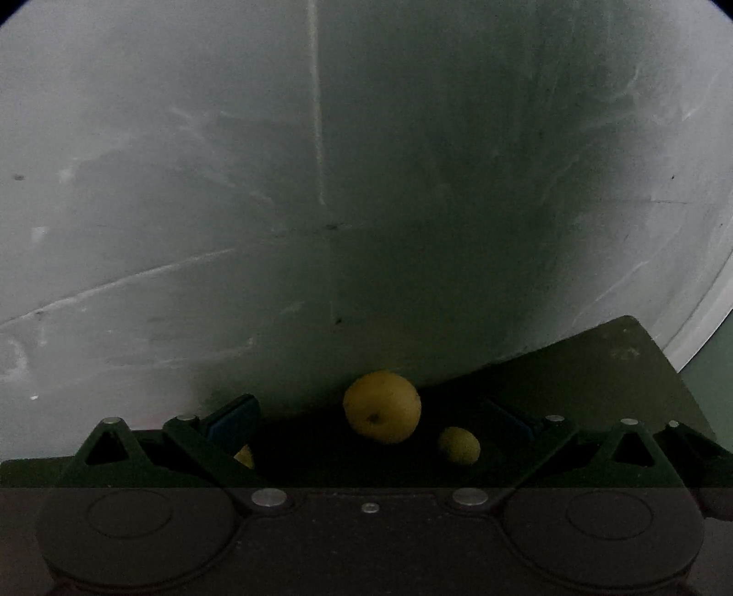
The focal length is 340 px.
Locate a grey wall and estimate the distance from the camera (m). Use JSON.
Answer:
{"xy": [366, 184], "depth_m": 0.125}

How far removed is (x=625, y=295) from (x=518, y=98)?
262mm

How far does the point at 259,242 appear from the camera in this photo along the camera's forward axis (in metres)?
0.131

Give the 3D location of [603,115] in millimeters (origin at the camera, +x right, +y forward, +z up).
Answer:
(125, 124, 103)

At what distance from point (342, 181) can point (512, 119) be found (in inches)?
3.08

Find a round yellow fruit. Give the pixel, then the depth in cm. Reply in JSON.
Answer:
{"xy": [381, 413], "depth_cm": 19.3}

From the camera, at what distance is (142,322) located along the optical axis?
0.449ft

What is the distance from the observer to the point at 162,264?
0.399ft

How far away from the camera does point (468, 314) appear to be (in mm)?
204

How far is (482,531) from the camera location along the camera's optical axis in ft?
0.154

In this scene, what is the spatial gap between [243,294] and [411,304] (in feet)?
0.284

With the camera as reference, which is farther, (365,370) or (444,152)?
(365,370)

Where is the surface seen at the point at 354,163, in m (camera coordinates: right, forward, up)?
(-0.005, 0.118, 0.055)

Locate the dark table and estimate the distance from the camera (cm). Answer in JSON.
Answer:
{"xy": [595, 381], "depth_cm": 24.4}

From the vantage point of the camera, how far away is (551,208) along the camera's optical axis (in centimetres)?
16.1

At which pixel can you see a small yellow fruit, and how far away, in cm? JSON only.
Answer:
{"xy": [458, 445], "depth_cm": 19.3}

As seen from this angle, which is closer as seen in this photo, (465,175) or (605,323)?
(465,175)

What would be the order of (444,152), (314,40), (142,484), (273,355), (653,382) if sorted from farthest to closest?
(653,382) > (273,355) > (444,152) > (314,40) > (142,484)

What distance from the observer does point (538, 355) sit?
266 mm

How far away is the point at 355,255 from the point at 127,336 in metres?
0.120

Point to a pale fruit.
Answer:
[244,455]

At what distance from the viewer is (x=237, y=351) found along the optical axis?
0.554ft
